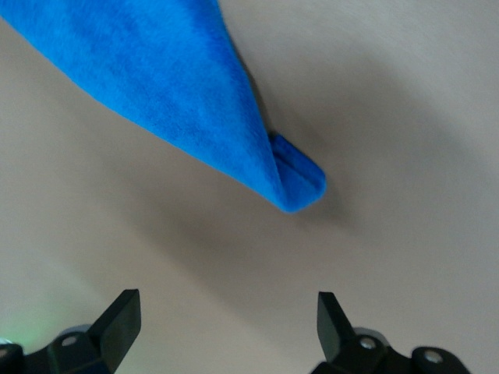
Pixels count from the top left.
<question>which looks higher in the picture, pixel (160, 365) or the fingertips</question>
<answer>the fingertips</answer>
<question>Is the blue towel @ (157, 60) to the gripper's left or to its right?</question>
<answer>left</answer>
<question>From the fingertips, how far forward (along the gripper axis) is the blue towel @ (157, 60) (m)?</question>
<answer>about 0.044 m</answer>
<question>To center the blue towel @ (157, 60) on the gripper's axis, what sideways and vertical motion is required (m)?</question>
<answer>0.049 m to the left, then 0.137 m up</answer>
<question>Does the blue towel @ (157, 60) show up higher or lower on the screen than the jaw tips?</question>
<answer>higher</answer>
